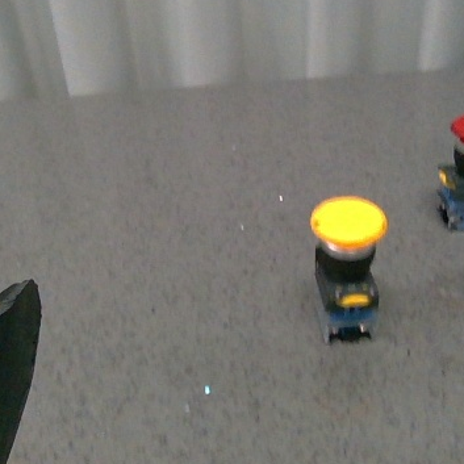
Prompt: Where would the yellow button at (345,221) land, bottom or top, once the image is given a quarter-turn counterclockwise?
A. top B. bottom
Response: A. top

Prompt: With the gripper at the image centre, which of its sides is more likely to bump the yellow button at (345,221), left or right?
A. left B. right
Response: B. right

